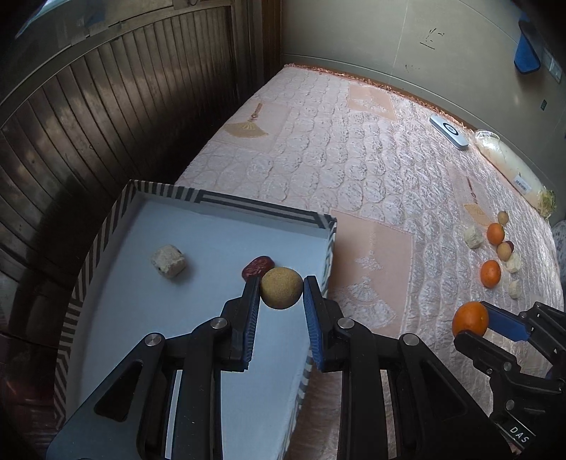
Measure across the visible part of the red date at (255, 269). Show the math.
Actual span ~ 2.8 cm
Edges: (244, 279), (270, 258)
Apparent span = sqrt((270 - 244)**2 + (279 - 258)**2) = 33 px
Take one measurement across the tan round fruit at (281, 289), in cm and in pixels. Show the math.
Actual span ~ 2.3 cm
Edges: (281, 267), (281, 309)
Apparent span = 309 - 267 = 42 px
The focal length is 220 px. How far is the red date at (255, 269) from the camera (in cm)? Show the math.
Depth = focal length * actual span / apparent span = 220 * 2.8 / 33 = 18.7 cm
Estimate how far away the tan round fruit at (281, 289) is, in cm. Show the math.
Depth = focal length * actual span / apparent span = 220 * 2.3 / 42 = 12.0 cm
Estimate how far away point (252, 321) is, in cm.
8.6
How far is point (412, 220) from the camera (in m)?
0.223
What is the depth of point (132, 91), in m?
0.214
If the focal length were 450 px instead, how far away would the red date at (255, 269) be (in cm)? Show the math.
Depth = focal length * actual span / apparent span = 450 * 2.8 / 33 = 38.2 cm
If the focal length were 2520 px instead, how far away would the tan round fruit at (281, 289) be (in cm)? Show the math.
Depth = focal length * actual span / apparent span = 2520 * 2.3 / 42 = 138.0 cm
